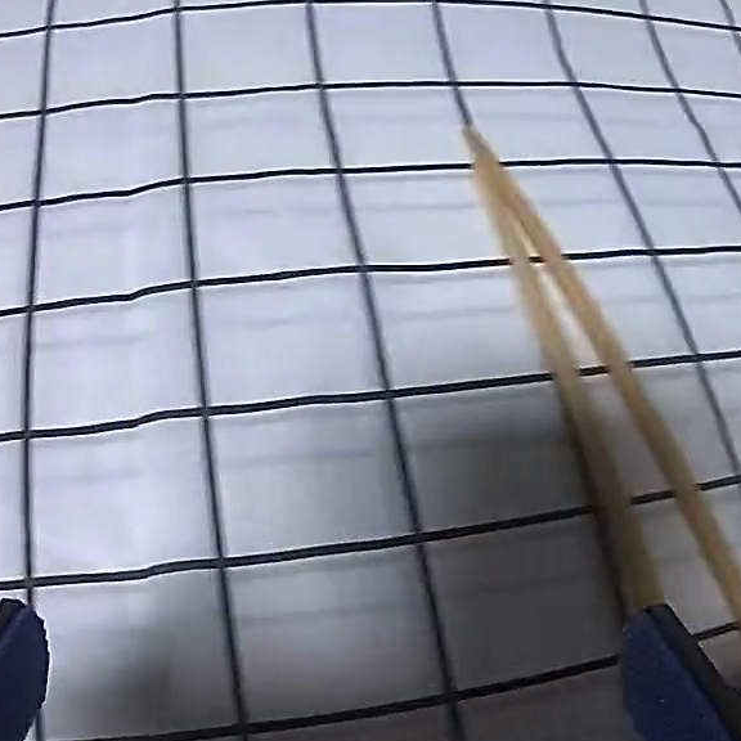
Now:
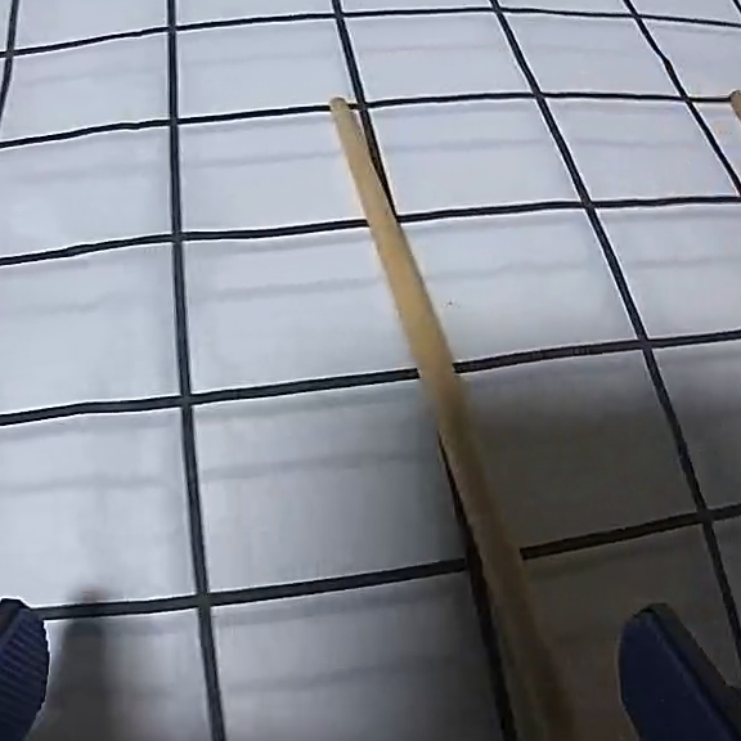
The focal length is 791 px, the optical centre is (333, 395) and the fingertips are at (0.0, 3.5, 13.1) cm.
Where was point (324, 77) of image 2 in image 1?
[447, 140]
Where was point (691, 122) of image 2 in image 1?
[722, 184]
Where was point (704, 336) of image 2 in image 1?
[731, 353]
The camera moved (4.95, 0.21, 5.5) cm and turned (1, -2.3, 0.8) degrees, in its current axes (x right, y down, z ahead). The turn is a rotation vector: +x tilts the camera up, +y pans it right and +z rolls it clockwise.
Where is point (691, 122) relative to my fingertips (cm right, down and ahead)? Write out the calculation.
In image 1: (722, 184)
Lens distortion: noticeable, but triangulation still works here
Corrected for the turn = (722, 184) rotated by (-1, 2.3, -0.8) degrees = (757, 189)
Shift in y = 189 - 122 = 67 px
Pixels from centre = 189 - 395 = -206 px
Depth = (focal length * move down - pixels from centre * move ahead) / shift = (791 * 0.21 - (-206) * 5.5) / 67 = (166.11 - (-1133)) / 67 = 1299.11 / 67 = 19.4 cm
Right of the camera ~ 9.9 cm
Down from the camera ~ -7.6 cm
Offset = (right, down, depth) - fingertips = (9.9, -7.6, 19.4) - (0.0, 3.5, 13.1) = (9.9, -11.1, 6.3) cm
Between the fingers? no
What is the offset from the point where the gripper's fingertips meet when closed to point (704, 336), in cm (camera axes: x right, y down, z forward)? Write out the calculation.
In image 1: (731, 353)
Lens distortion: too large to triangulate
Depth ~ 15.9 cm
Right of the camera ~ 8.1 cm
Down from the camera ~ -1.3 cm
Offset = (right, down, depth) - fingertips = (8.1, -1.3, 15.9) - (0.0, 3.5, 13.1) = (8.1, -4.8, 2.8) cm
Between the fingers? no
